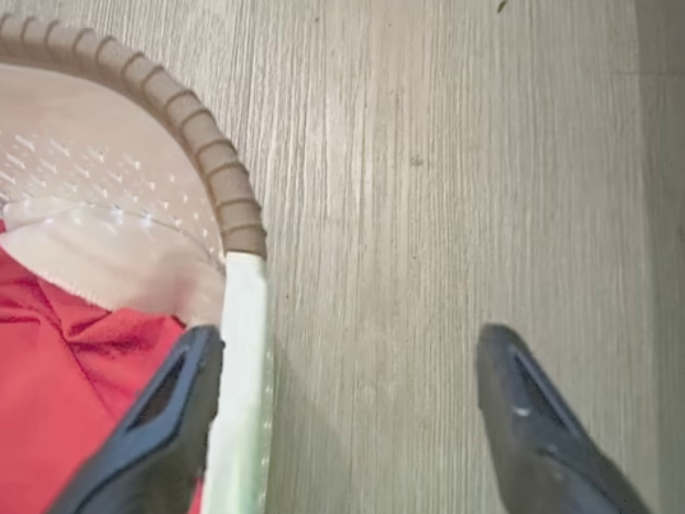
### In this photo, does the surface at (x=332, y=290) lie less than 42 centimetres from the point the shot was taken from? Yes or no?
Yes.

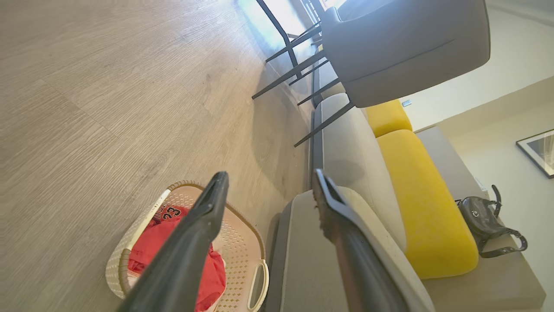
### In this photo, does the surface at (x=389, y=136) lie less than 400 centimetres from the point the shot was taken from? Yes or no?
Yes.

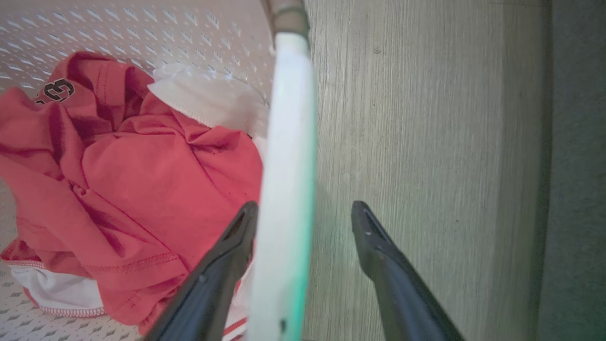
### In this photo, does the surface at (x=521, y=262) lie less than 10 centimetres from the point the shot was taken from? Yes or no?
No.

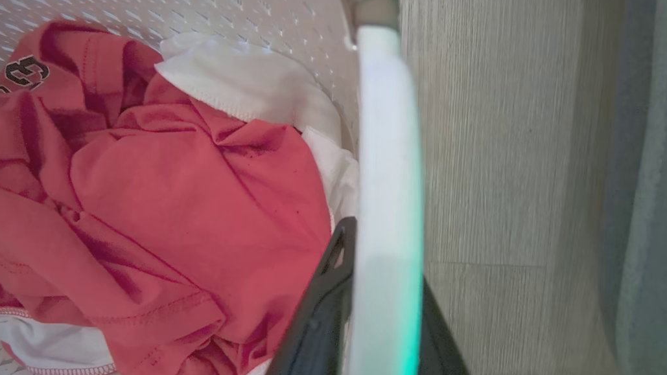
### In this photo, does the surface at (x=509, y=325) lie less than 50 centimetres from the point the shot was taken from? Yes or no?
Yes.

